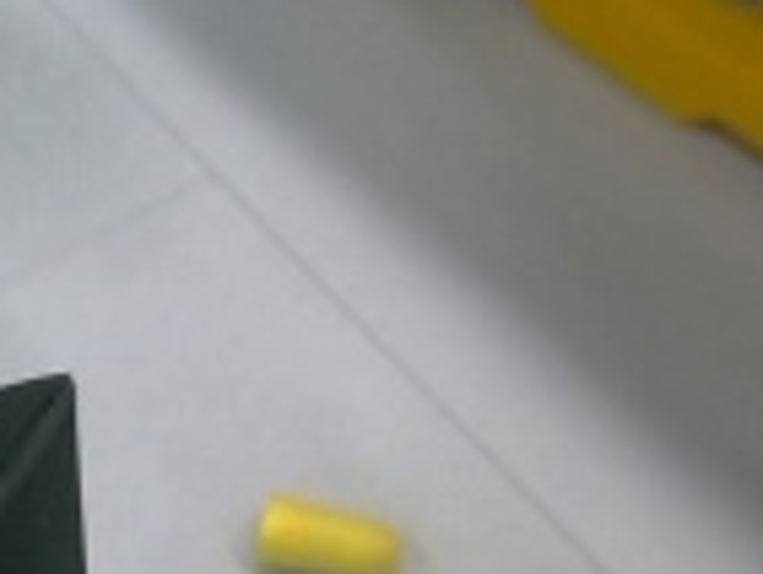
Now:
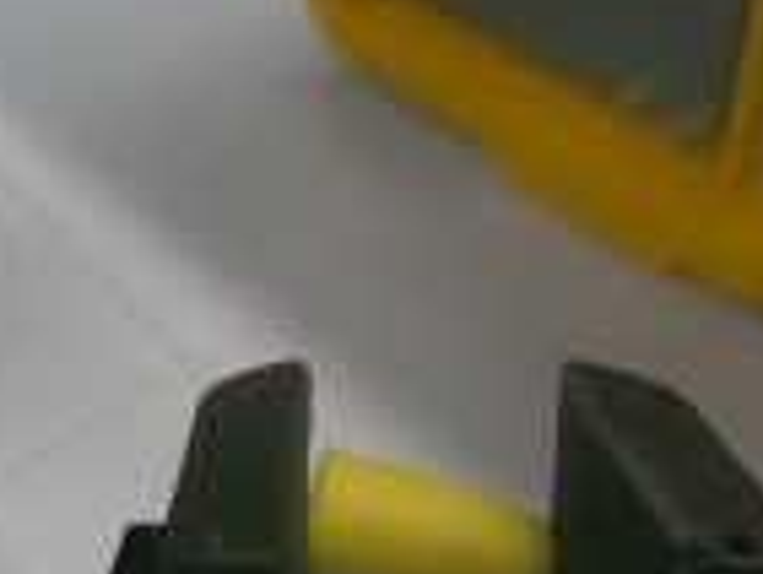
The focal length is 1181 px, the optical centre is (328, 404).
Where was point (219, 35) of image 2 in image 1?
out of view
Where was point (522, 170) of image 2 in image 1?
[561, 18]
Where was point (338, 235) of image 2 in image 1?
[371, 68]
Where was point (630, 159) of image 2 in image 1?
[674, 10]
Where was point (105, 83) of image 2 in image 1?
out of view
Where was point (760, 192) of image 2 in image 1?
out of view
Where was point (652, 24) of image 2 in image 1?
out of view
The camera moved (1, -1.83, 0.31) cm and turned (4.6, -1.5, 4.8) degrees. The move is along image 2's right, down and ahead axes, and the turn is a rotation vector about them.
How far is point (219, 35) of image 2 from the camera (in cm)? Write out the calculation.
In image 1: out of view, so can't triangulate
Estimated depth ≈ 35.7 cm
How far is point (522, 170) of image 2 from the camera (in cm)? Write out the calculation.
In image 1: (561, 18)
Lens distortion: small
With the camera's turn undone = (561, 18) rotated by (-4.6, 1.5, -4.8) degrees = (559, 100)
Shift in y = 100 - 170 = -70 px
Pixels from centre = 100 - 404 = -304 px
Depth = (focal length × move down - pixels from centre × move ahead) / shift = (1181 × (-1.83) - (-304) × 0.31) / (-70) = (-2161.23 - (-94.24)) / (-70) = -2066.99 / (-70) = 29.5 cm
